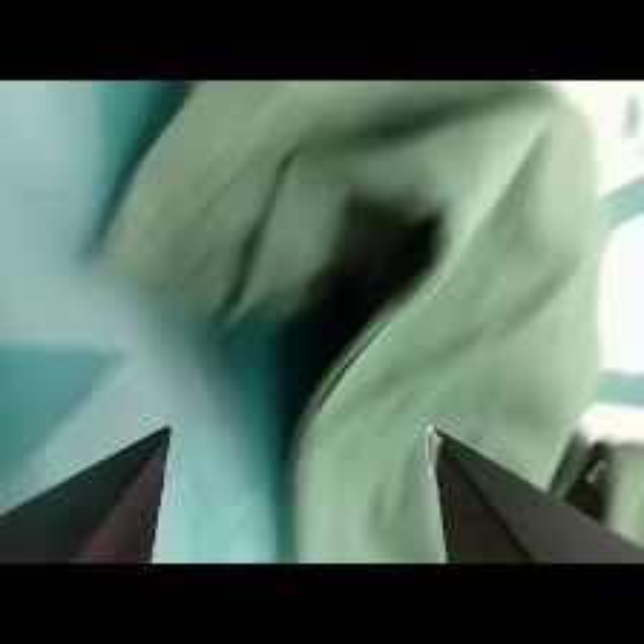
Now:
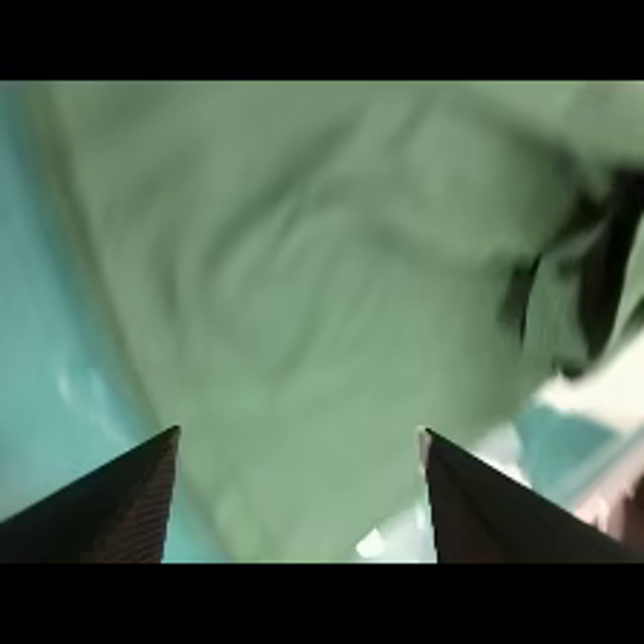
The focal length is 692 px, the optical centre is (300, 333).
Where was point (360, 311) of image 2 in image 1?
out of view
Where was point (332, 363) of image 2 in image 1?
out of view
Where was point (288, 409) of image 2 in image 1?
out of view
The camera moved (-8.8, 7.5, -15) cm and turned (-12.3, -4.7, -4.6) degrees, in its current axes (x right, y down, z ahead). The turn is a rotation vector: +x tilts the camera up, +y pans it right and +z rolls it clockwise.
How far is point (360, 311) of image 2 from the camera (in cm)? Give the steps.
Match in image 1: out of view, so can't triangulate
Depth by eye ≈ 38.0 cm
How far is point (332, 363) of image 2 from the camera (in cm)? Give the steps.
Match in image 1: out of view, so can't triangulate
Depth by eye ≈ 37.9 cm
